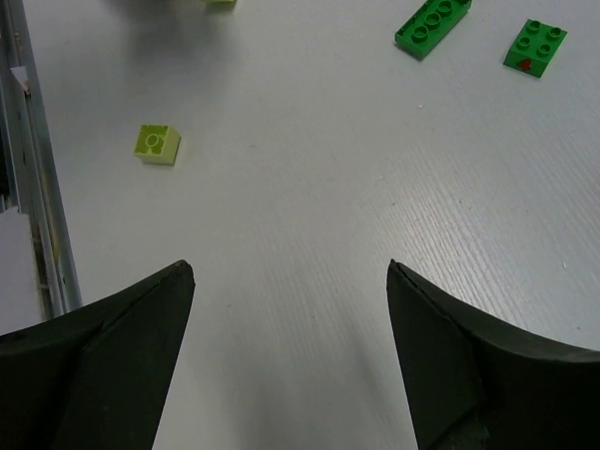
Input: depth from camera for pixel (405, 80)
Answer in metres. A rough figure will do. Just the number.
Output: 0.34
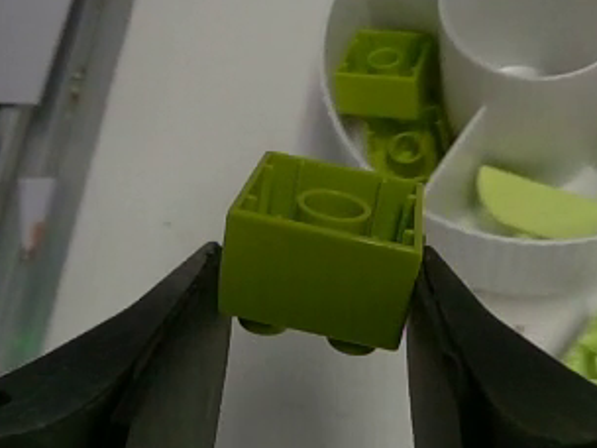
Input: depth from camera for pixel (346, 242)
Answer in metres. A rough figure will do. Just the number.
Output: 0.12
